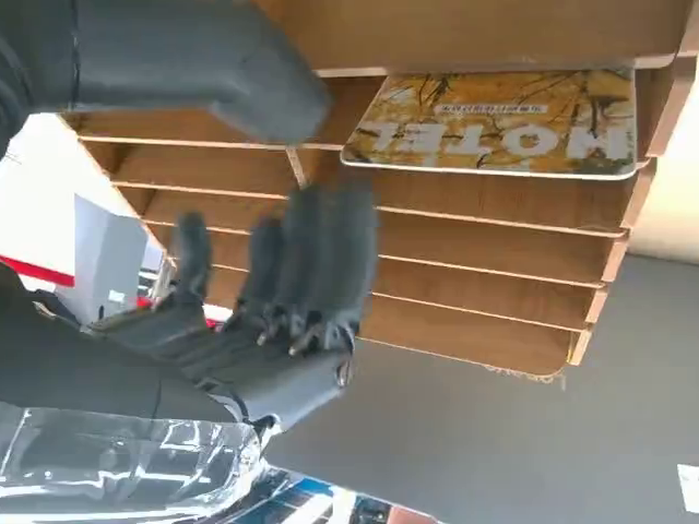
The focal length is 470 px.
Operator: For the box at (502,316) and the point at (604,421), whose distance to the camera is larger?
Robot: The point at (604,421)
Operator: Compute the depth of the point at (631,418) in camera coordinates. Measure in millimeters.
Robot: 341 millimeters
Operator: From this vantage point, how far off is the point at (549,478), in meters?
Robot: 0.328 meters
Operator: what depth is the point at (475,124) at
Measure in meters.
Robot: 0.093 meters
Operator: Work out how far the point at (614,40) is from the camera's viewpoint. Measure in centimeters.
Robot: 9.7 centimeters
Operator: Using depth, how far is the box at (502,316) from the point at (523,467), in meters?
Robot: 0.205 meters
